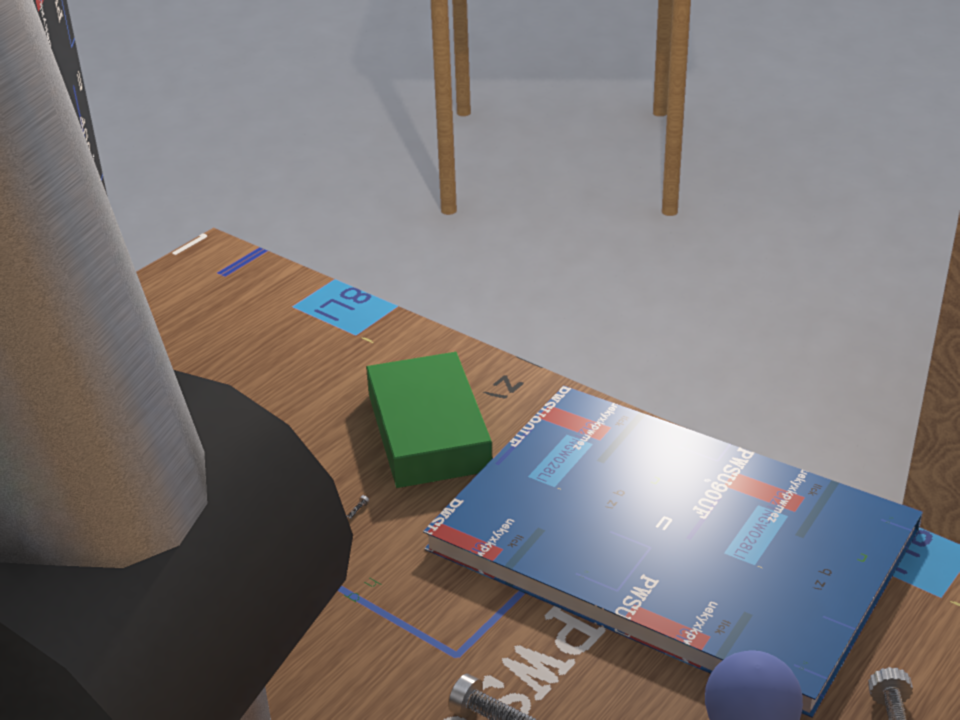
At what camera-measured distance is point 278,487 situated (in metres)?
0.466

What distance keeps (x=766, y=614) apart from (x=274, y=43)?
2.578 m

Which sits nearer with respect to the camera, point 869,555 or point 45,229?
point 45,229

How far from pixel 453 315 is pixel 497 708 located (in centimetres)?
156.6

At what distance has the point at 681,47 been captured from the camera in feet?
7.342

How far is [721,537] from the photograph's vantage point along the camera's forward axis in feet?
2.386

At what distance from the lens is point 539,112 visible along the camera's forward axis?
2754 millimetres

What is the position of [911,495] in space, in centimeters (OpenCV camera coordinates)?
(52.7, 16.5, 172.9)

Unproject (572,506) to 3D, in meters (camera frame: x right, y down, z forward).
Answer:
(0.049, 0.078, 0.750)

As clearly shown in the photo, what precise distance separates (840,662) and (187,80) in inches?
97.72

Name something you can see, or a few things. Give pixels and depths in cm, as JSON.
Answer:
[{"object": "book", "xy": [678, 539], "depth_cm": 72.7}]

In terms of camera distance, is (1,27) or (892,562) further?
(892,562)

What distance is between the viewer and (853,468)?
1870mm

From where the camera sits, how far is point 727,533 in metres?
0.730

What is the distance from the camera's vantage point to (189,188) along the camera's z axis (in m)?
2.544

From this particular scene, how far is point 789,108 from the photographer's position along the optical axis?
2738mm

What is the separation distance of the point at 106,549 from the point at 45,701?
46mm

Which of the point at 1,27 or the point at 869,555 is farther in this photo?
the point at 869,555
